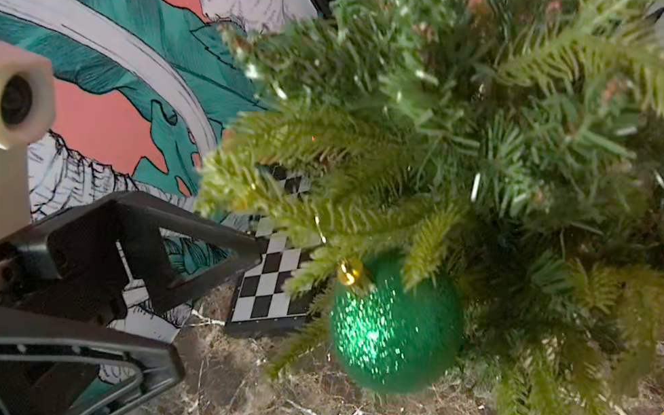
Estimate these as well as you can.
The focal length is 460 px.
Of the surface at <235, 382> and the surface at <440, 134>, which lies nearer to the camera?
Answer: The surface at <440, 134>
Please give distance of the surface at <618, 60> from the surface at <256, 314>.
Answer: 21.9 inches
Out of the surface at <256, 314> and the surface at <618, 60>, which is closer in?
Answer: The surface at <618, 60>
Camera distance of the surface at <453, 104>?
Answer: 6.3 inches
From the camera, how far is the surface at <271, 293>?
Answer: 24.9 inches
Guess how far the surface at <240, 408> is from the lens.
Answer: 23.3 inches
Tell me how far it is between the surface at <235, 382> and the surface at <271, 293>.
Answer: 4.8 inches
